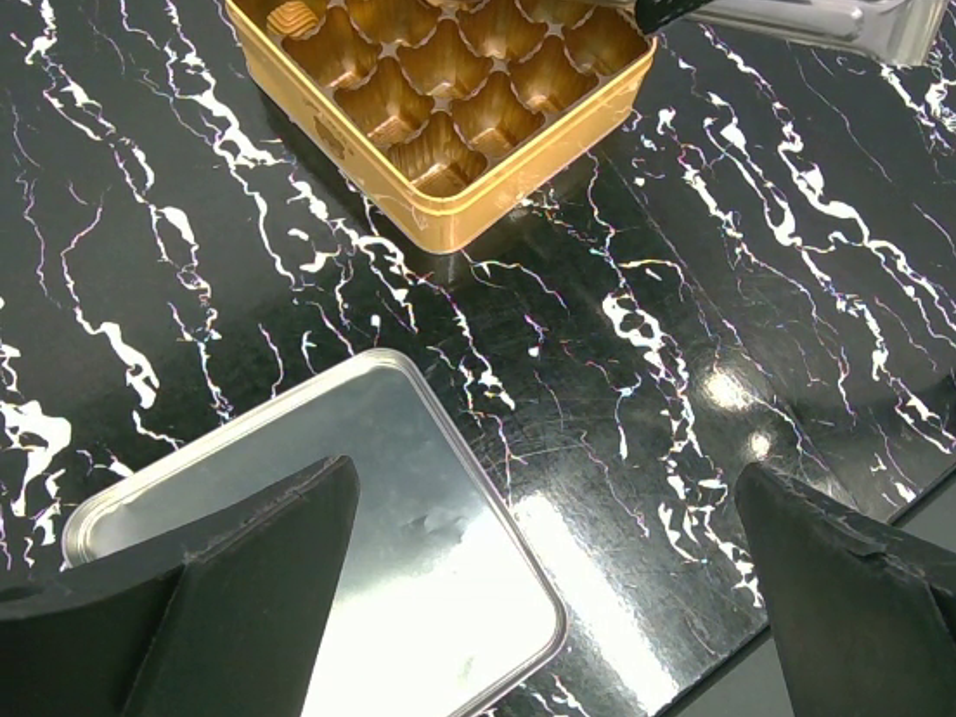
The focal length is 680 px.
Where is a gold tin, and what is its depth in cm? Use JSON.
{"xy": [447, 108], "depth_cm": 36.0}
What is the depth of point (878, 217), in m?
0.46
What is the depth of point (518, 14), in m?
0.39
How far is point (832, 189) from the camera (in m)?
0.45
